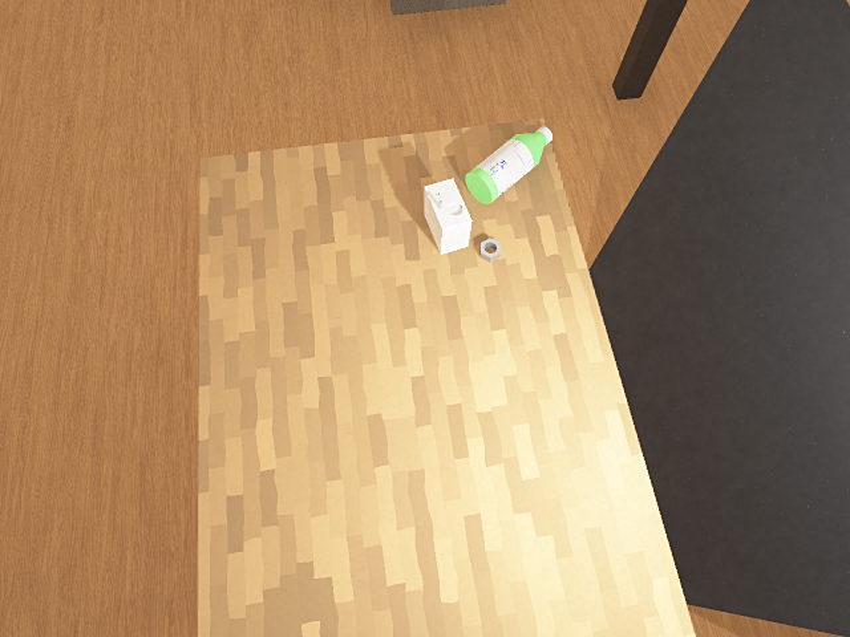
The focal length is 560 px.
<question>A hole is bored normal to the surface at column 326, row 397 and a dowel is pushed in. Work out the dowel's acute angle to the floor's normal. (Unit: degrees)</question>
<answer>0</answer>
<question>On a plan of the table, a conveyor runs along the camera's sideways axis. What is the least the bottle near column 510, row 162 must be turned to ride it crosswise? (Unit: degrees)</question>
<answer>46</answer>
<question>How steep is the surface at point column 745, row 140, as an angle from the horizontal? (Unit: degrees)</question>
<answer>90</answer>
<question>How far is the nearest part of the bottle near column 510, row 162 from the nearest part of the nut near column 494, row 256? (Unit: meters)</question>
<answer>0.06</answer>
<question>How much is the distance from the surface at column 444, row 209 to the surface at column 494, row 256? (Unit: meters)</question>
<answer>0.12</answer>
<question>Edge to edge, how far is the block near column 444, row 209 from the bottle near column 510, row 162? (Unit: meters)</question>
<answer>0.04</answer>
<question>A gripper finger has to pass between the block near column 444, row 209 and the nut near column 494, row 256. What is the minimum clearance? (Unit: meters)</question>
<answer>0.02</answer>
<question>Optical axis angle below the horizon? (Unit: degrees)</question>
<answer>68</answer>
